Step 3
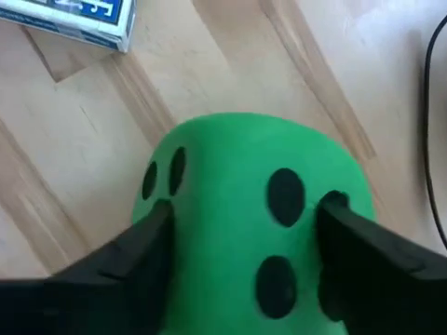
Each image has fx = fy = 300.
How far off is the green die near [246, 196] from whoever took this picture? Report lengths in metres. 0.085
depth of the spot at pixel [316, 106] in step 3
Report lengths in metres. 0.195
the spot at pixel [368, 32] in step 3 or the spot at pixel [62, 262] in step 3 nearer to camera spot at pixel [62, 262] in step 3
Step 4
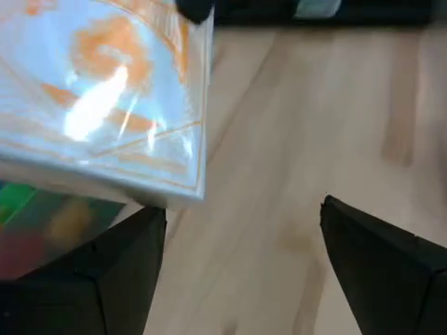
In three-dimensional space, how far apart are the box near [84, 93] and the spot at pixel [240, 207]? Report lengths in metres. 0.187
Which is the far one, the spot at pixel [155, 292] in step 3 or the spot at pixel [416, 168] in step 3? spot at pixel [416, 168] in step 3
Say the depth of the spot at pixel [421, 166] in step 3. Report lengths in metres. 0.217
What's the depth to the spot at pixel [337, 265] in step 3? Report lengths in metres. 0.086
